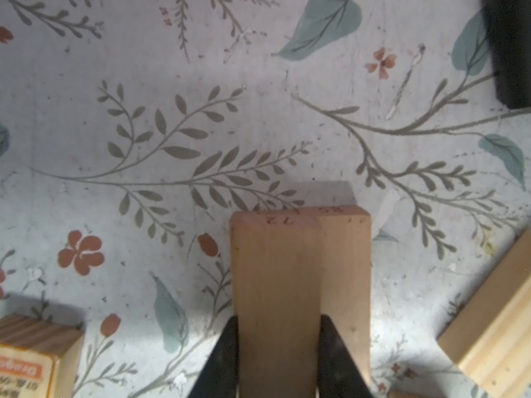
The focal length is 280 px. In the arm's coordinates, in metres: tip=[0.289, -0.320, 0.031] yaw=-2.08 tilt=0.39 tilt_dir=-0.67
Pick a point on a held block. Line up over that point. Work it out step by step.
Held block: at (276, 269)
Spot straight below the gripper: (275, 335)
Offset right in the picture ≈ 0.000 m
Offset up in the picture ≈ 0.025 m
Picture right, in the arm's axes = (cos(yaw), sin(yaw)) = (cos(-2.08), sin(-2.08)) = (-0.487, -0.873)
Picture up, in the arm's axes = (-sin(yaw), cos(yaw)) = (0.873, -0.487)
Move = offset right × picture right + offset up × picture up = 0.000 × (-0.487, -0.873) + 0.025 × (0.873, -0.487) = (0.022, -0.012) m
Target = tip + move = (0.289, -0.320) + (0.022, -0.012) = (0.311, -0.332) m
Length of the move = √(0.022² + (-0.012)²) = 0.025 m
Lined up before moving (within 0.02 m)? 0.025 ≥ 0.02, so no
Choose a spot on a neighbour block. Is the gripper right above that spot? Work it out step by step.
Neighbour block: at (347, 269)
Spot straight below the gripper: (275, 335)
Offset right in the picture ≈ 0.025 m
Offset up in the picture ≈ 0.019 m
Picture right, in the arm's axes = (cos(yaw), sin(yaw)) = (cos(-2.08), sin(-2.08)) = (-0.487, -0.873)
Picture up, in the arm's axes = (-sin(yaw), cos(yaw)) = (0.873, -0.487)
Move = offset right × picture right + offset up × picture up = 0.025 × (-0.487, -0.873) + 0.019 × (0.873, -0.487) = (0.004, -0.031) m
Target = tip + move = (0.289, -0.320) + (0.004, -0.031) = (0.293, -0.351) m
Length of the move = √(0.004² + (-0.031)²) = 0.031 m
Lined up (within 0.02 m)? 0.031 ≥ 0.02, so no
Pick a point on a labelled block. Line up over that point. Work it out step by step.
Labelled block: at (22, 364)
Spot straight below the gripper: (275, 335)
Offset right in the picture ≈ -0.087 m
Offset up in the picture ≈ -0.011 m
Picture right, in the arm's axes = (cos(yaw), sin(yaw)) = (cos(-2.08), sin(-2.08)) = (-0.487, -0.873)
Picture up, in the arm's axes = (-sin(yaw), cos(yaw)) = (0.873, -0.487)
Move = offset right × picture right + offset up × picture up = -0.087 × (-0.487, -0.873) + (-0.011) × (0.873, -0.487) = (0.033, 0.081) m
Target = tip + move = (0.289, -0.320) + (0.033, 0.081) = (0.322, -0.239) m
Length of the move = √(0.033² + 0.081²) = 0.087 m
Lined up before moving (within 0.02 m)? 0.087 ≥ 0.02, so no
